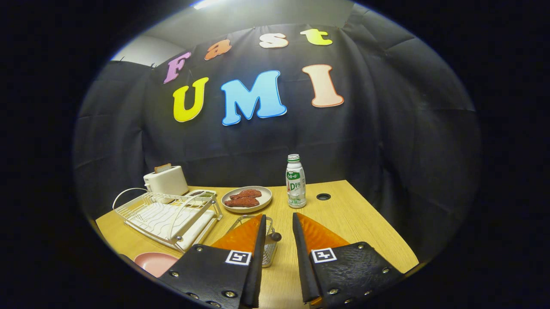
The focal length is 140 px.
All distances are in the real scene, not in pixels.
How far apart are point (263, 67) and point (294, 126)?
0.433 metres

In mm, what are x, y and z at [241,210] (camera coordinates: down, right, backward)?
(193, -124, -426)

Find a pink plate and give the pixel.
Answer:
(156, 262)

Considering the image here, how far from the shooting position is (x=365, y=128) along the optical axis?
1.993ft

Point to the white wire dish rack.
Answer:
(167, 217)

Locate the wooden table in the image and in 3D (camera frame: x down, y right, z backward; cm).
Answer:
(352, 223), at (19.5, 19.8, -30.4)

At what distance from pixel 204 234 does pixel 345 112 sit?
794 mm

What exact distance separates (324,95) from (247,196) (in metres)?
0.644

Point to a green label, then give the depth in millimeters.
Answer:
[295, 182], 424 millimeters

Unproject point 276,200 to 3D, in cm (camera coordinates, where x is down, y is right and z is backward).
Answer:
(18.4, -0.9, -53.6)

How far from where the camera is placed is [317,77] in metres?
0.586

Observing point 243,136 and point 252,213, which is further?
point 243,136

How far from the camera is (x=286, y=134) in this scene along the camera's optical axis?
659 mm

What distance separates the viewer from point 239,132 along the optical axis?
685 millimetres

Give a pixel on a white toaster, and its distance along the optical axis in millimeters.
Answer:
(167, 180), 503 millimeters

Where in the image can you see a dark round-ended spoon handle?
[275,236]

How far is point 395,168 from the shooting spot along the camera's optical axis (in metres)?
0.517

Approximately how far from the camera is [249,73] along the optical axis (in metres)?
0.622

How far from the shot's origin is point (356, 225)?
0.289 m

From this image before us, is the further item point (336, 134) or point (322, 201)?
point (336, 134)

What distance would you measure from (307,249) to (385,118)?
30.01 inches

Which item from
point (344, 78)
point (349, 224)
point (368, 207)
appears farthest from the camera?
point (344, 78)

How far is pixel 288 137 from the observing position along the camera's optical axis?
0.661m
